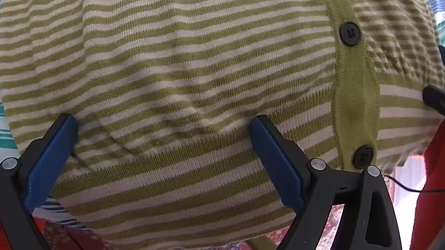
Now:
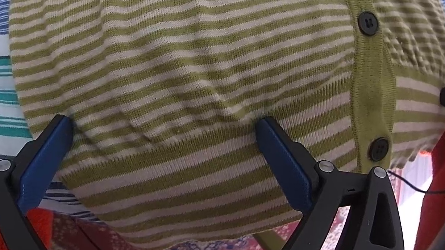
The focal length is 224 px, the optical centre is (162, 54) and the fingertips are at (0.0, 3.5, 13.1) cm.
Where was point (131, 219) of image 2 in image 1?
[117, 227]
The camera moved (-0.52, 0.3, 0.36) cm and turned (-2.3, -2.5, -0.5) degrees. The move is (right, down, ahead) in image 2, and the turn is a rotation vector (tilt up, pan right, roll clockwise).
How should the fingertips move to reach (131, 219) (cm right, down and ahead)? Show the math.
In image 1: (117, 227)
Lens distortion: too large to triangulate
Depth ≈ 9.4 cm
Right of the camera ≈ -1.6 cm
Down from the camera ≈ 8.7 cm
From the fingertips = (right, down, depth) - fingertips = (-1.6, 8.7, 9.4) - (0.0, 3.5, 13.1) = (-1.6, 5.2, -3.7) cm
Would the fingertips close on that exact spot? no
